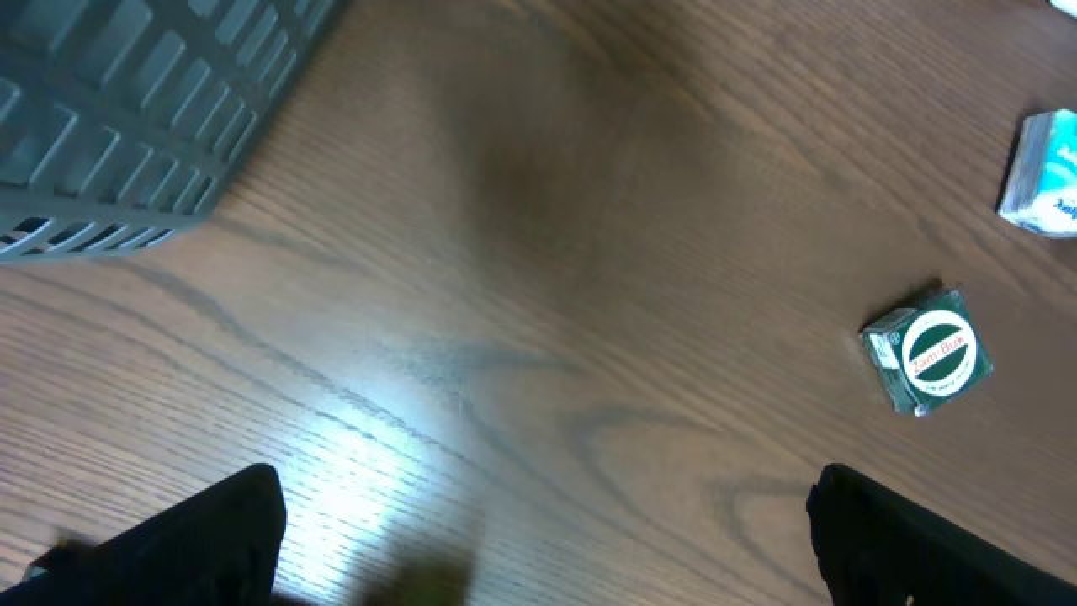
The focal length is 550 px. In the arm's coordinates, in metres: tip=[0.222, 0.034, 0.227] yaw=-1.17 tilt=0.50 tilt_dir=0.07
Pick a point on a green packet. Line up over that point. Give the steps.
Green packet: at (921, 342)
Spot straight below the gripper: (471, 363)
Error right in the image ≈ 0.286 m
Error up in the image ≈ 0.014 m
Image right, in the arm's axes = (cos(yaw), sin(yaw)) = (cos(-1.17), sin(-1.17)) = (0.390, -0.921)
Image up, in the arm's axes = (-sin(yaw), cos(yaw)) = (0.921, 0.390)
Move = error right × image right + error up × image up = 0.286 × (0.390, -0.921) + 0.014 × (0.921, 0.390) = (0.124, -0.258) m
Goal = tip + move = (0.222, 0.034) + (0.124, -0.258) = (0.346, -0.224) m
Length of the move = √(0.124² + (-0.258)²) = 0.286 m
Lined up to begin with (within 0.02 m)? 0.286 ≥ 0.02, so no
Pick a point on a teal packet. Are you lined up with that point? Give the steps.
Teal packet: at (1037, 207)
Spot straight below the gripper: (471, 363)
Error right in the image ≈ 0.368 m
Error up in the image ≈ 0.104 m
Image right, in the arm's axes = (cos(yaw), sin(yaw)) = (cos(-1.17), sin(-1.17)) = (0.390, -0.921)
Image up, in the arm's axes = (-sin(yaw), cos(yaw)) = (0.921, 0.390)
Move = error right × image right + error up × image up = 0.368 × (0.390, -0.921) + 0.104 × (0.921, 0.390) = (0.239, -0.298) m
Goal = tip + move = (0.222, 0.034) + (0.239, -0.298) = (0.461, -0.264) m
Length of the move = √(0.239² + (-0.298)²) = 0.382 m
Lined up (within 0.02 m)? 0.382 ≥ 0.02, so no
